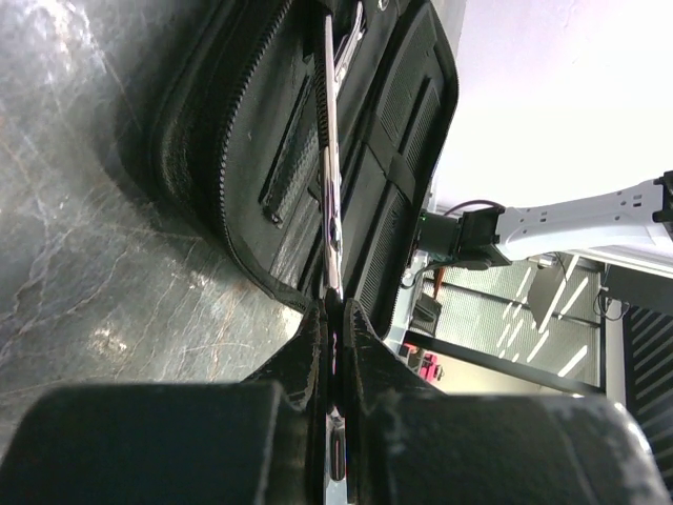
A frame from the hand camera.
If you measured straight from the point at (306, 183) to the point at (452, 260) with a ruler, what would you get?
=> About 49.7 centimeters
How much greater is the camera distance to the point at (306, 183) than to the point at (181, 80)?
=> About 8.3 centimeters
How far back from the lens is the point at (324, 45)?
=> About 13.9 centimeters
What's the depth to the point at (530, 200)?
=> About 92.1 centimeters
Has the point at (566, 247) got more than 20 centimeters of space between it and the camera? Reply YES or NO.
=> YES
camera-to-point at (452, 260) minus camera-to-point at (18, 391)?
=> About 55.5 centimeters
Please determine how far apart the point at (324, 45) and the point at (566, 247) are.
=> About 50.0 centimeters
